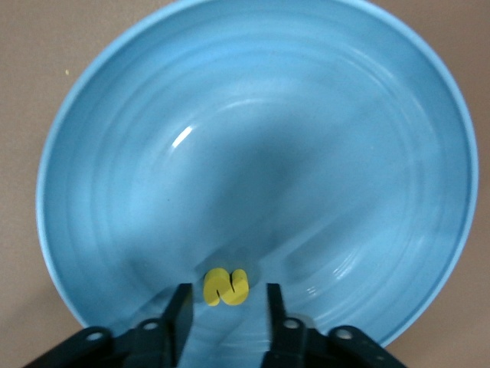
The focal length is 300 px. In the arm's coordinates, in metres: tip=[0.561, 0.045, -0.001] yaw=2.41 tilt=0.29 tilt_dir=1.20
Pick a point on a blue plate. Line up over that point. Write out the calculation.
Blue plate: at (286, 141)
Where the gripper would land: (228, 299)
Offset right in the picture ≈ 0.032 m
Offset up in the picture ≈ 0.086 m
Picture right, in the arm's axes = (cos(yaw), sin(yaw)) = (cos(2.41), sin(2.41)) = (-0.744, 0.668)
Picture up, in the arm's axes = (-sin(yaw), cos(yaw)) = (-0.668, -0.744)
Move = offset right × picture right + offset up × picture up = 0.032 × (-0.744, 0.668) + 0.086 × (-0.668, -0.744) = (-0.081, -0.043) m
New position = tip + move = (0.561, 0.045) + (-0.081, -0.043) = (0.480, 0.002) m
Length of the move = √((-0.081)² + (-0.043)²) = 0.092 m
Lined up before the move (within 0.02 m)? 0.092 ≥ 0.02, so no
